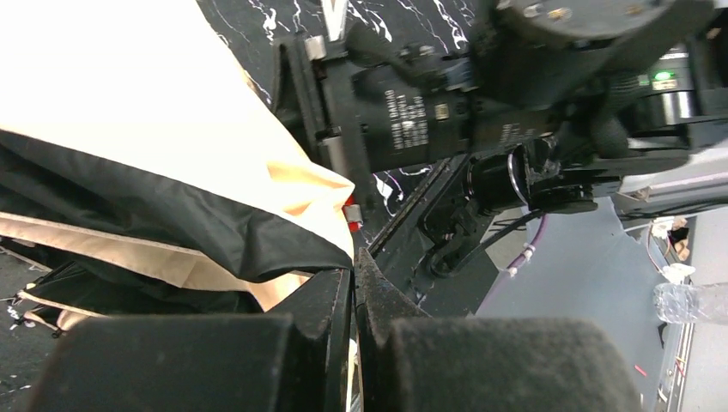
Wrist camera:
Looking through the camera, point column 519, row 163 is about 34.5 cm away.
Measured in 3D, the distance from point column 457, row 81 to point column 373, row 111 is 4.3 cm.
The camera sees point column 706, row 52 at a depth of 16.8 cm.
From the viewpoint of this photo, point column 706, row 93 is 16.8 cm away.
